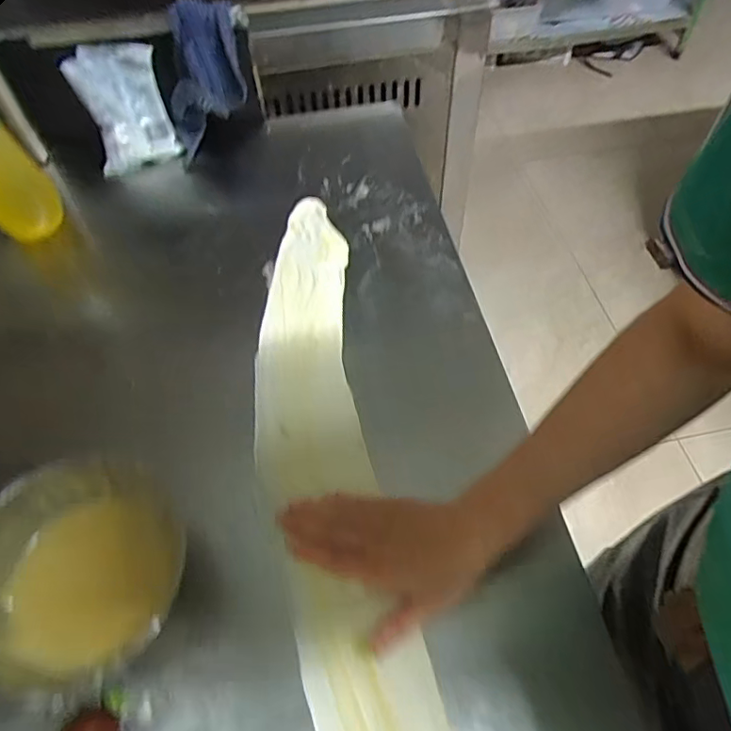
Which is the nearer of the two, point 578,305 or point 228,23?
point 228,23

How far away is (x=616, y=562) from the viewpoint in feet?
2.069

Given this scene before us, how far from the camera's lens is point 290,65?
0.843 metres

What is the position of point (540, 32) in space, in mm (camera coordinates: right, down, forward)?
(708, -1348, 2201)

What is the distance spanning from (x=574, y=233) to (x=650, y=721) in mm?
1526

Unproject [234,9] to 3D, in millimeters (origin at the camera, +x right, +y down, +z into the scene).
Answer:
(-168, -455, 695)

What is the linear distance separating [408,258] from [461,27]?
1.585 ft

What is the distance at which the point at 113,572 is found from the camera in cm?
42.6

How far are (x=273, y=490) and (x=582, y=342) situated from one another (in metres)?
1.221

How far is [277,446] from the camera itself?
50.0cm

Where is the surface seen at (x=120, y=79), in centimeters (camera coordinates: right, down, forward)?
(-31.6, -36.8, 69.9)

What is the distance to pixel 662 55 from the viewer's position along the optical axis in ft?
7.529

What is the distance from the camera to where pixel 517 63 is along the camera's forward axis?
2.365 m

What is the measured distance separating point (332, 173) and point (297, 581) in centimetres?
52.3

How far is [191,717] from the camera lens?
1.354 ft

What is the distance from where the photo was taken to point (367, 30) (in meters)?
0.850

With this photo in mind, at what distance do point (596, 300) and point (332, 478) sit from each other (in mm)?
1295

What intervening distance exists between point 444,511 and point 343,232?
1.228 feet

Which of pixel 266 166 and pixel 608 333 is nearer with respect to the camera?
pixel 266 166

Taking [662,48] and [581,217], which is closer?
[581,217]

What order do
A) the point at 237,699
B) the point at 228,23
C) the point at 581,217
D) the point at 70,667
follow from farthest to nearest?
the point at 581,217, the point at 228,23, the point at 237,699, the point at 70,667

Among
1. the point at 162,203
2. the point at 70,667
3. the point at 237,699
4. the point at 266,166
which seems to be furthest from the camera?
the point at 266,166

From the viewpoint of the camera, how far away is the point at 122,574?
429mm
